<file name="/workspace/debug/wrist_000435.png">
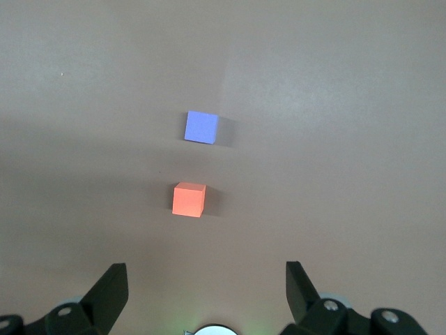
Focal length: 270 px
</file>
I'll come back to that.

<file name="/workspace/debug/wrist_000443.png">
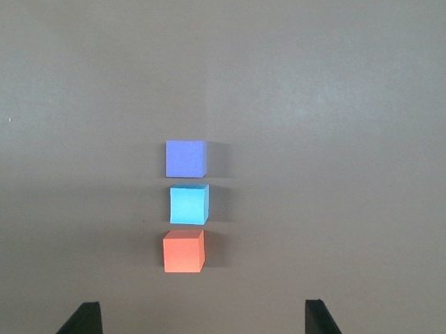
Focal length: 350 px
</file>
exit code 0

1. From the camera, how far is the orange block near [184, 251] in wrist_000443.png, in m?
about 0.590 m
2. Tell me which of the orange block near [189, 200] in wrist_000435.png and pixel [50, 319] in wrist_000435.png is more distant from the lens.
the orange block near [189, 200] in wrist_000435.png
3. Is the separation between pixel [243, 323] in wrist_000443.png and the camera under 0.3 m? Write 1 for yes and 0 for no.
0
